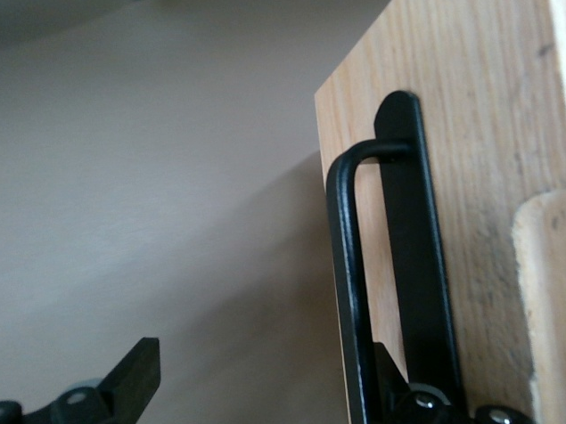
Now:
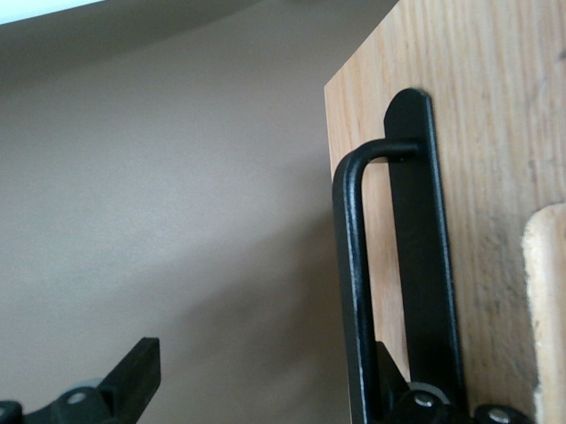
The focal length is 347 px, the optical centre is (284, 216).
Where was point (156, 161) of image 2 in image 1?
out of view
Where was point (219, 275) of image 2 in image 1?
[69, 309]
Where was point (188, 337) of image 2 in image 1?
[27, 383]
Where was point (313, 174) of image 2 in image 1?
[184, 193]
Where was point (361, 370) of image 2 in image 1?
on the gripper
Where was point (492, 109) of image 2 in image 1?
moved
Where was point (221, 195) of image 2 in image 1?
[73, 220]
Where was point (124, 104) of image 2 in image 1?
out of view
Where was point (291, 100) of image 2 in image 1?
[159, 114]
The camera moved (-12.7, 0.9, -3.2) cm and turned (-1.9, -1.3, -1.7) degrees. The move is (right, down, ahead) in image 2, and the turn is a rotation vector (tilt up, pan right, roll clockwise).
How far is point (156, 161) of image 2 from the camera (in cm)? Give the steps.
Match in image 1: out of view, so can't triangulate
Estimated depth: about 35.1 cm
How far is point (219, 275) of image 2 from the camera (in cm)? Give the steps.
Match in image 1: (69, 309)
Lens distortion: small
Corrected for the turn = (69, 309) rotated by (1.9, 1.3, 1.7) degrees = (79, 289)
Disparity in x = 79 - 219 = -140 px
Pixels from centre = 79 - 284 = -205 px
Depth = (focal length * move right - pixels from centre * move ahead) / disparity = (347 * (-12.7) - (-205) * (-3.2)) / (-140) = (-4406.9 - 656) / (-140) = -5062.9 / (-140) = 36.2 cm
